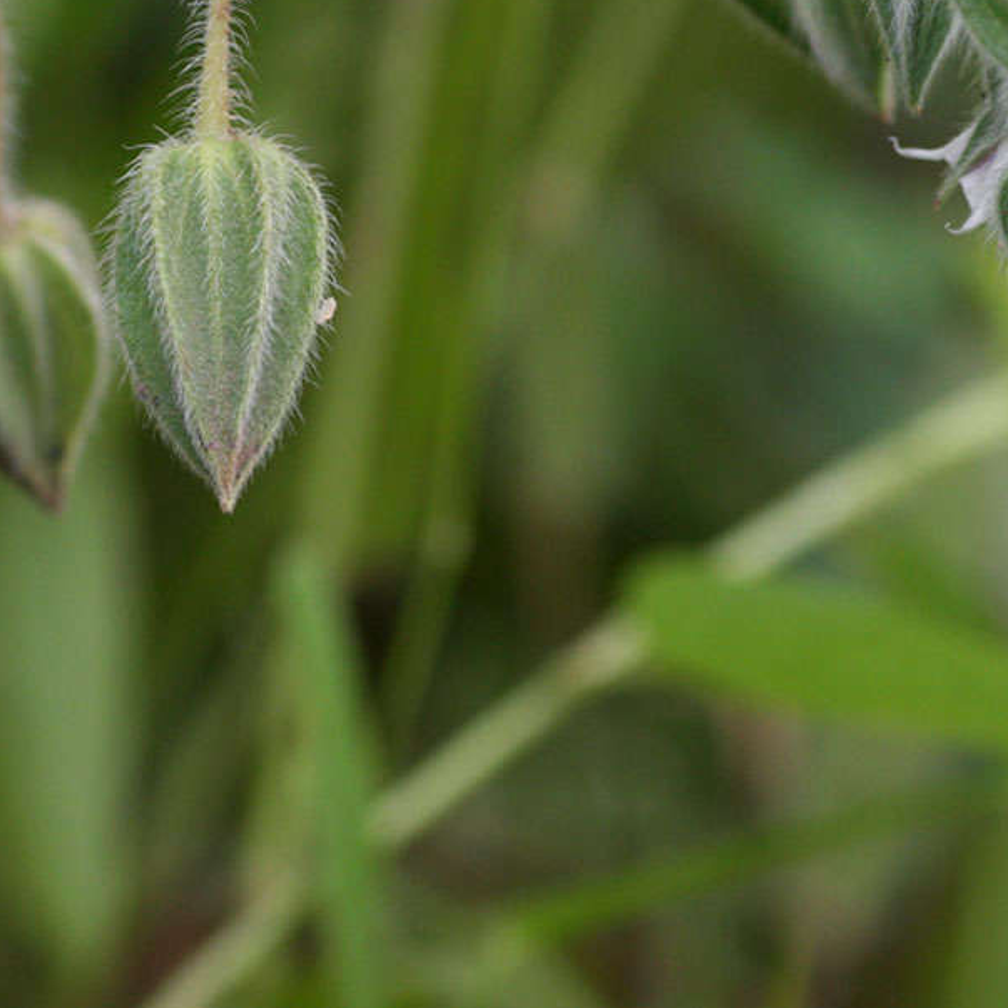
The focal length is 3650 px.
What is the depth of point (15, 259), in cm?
16.4
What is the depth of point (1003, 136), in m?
0.144
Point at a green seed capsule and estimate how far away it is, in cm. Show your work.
Location: (219, 296)
Edge pixels: (219, 136), (219, 502)
Apparent size = 502 - 136 = 366 px
Actual size ~ 1.4 cm
Distance from the camera = focal length * actual size / apparent size = 3650 * 1.4 / 366 = 14.0 cm
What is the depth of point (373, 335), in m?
0.233
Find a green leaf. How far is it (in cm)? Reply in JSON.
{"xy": [860, 661], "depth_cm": 20.3}
